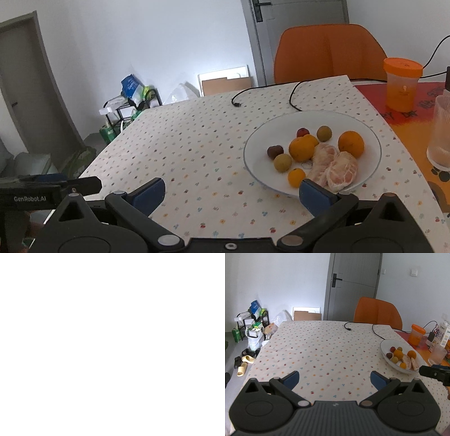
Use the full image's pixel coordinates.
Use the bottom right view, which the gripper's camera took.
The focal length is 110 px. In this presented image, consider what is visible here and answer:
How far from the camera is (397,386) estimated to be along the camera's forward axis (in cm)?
7.7

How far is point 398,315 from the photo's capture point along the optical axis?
83.8 centimetres

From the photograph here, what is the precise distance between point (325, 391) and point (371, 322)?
2.469 feet

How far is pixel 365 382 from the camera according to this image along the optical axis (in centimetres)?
27.5

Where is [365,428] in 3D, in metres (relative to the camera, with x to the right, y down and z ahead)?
(0.013, 0.039, 0.038)

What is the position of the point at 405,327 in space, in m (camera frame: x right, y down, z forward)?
(0.813, -0.213, 1.114)

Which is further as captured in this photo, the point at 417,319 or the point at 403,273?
the point at 403,273

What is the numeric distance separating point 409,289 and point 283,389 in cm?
143.0

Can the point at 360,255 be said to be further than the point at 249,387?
Yes

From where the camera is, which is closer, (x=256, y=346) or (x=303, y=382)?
(x=303, y=382)

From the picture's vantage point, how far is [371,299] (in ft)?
2.75

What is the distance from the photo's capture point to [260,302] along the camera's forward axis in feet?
4.64

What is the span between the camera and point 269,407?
0.05 m

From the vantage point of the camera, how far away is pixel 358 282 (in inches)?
61.37

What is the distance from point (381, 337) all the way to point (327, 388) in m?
0.39

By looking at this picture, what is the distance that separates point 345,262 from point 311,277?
60.7cm

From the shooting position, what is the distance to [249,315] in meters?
1.35
